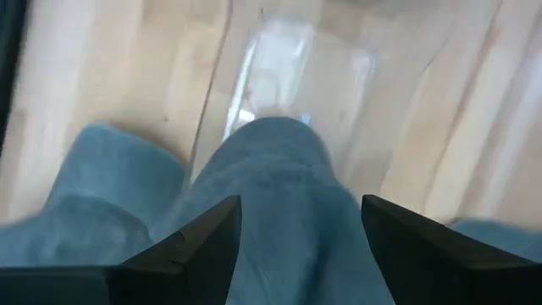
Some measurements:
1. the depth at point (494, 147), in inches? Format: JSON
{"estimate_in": 12.7}
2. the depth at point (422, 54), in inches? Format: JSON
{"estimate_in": 11.9}
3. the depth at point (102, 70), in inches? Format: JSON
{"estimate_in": 11.5}
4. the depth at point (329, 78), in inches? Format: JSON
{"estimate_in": 12.0}
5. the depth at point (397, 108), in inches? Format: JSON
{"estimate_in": 12.2}
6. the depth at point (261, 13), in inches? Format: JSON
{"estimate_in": 11.4}
